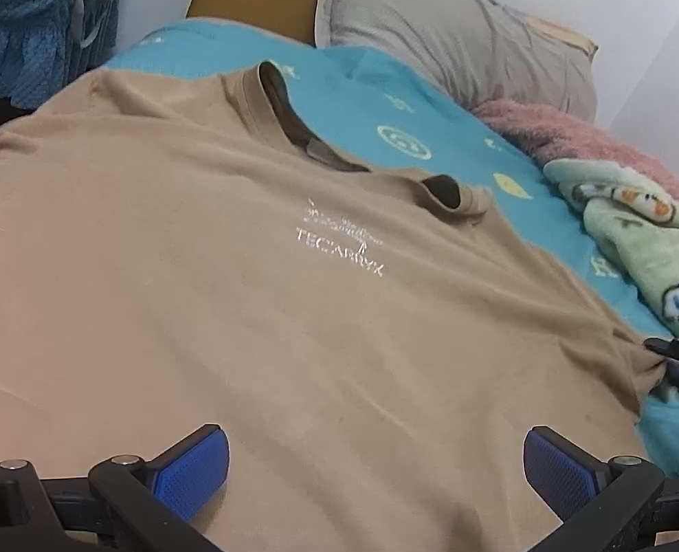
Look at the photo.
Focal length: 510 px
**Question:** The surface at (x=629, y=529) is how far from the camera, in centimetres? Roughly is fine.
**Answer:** 7 cm, roughly.

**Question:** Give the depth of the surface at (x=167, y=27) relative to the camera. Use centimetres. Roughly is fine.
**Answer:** Around 70 cm.

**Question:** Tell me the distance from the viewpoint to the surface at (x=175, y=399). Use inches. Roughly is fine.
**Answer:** Depth: 8 in.

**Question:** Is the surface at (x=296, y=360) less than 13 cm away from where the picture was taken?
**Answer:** no

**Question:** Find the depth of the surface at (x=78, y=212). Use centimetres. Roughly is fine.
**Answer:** 25 cm.

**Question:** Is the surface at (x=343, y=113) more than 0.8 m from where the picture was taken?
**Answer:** no

